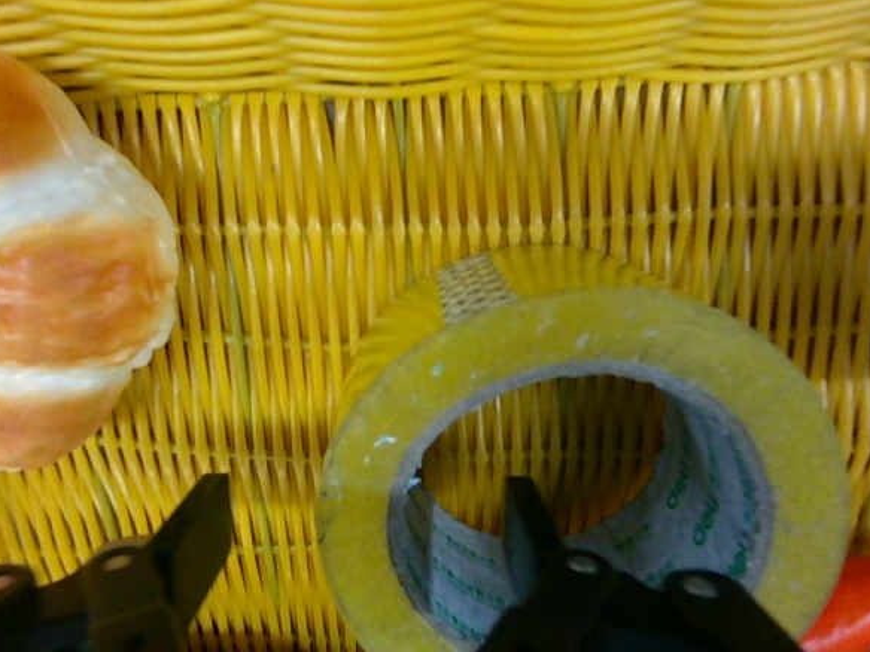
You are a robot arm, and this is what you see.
<question>Suppose the camera faces due south. Is the croissant on the east or west side of the tape?
[a] east
[b] west</question>
<answer>a</answer>
<question>If this image were rotated a full 360 degrees, on which side of the tape would the croissant be, left or right?
[a] left
[b] right</question>
<answer>a</answer>
<question>Rejecting the object shown lower in the frame, which of the croissant or the tape would be chosen?
[a] the croissant
[b] the tape</question>
<answer>a</answer>
<question>With image rows numbered from the top starting at zero, is the row number of the croissant larger than that of the tape?
[a] no
[b] yes</question>
<answer>a</answer>
